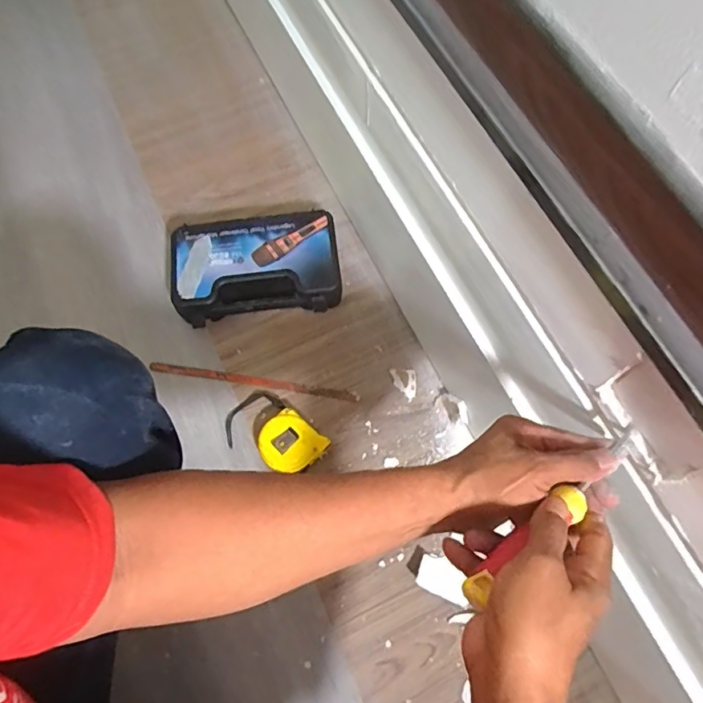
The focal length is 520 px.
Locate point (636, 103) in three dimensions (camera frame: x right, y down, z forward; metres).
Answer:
(0.150, -0.131, 0.281)

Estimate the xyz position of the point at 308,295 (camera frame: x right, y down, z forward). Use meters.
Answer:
(-0.062, -0.079, 0.740)

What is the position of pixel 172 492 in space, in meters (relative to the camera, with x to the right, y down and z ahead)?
(-0.117, 0.092, 0.334)

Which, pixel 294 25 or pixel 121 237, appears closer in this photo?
pixel 294 25

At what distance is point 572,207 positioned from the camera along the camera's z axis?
1.173 ft

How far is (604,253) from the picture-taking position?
34.7 centimetres

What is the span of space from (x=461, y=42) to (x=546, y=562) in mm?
374

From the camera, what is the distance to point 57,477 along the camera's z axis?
30.5cm

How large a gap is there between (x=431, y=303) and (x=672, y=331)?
42.1 centimetres

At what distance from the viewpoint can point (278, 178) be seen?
34.29 inches

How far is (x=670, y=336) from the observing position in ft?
1.055

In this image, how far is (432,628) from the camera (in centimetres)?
63.2

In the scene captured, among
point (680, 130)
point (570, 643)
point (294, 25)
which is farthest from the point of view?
point (294, 25)

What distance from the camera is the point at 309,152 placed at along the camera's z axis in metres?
0.881

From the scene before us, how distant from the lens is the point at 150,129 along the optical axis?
3.040 feet

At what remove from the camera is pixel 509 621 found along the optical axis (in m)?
0.305

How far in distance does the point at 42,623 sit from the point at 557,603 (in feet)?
0.925

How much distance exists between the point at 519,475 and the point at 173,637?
1.649 ft

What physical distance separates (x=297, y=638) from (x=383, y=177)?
0.577 m

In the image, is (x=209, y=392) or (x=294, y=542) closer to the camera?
(x=294, y=542)

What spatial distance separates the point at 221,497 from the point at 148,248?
1.914 feet

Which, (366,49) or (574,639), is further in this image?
(366,49)

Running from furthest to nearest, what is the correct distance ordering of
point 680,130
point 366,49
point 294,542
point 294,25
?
point 294,25 > point 366,49 > point 294,542 > point 680,130
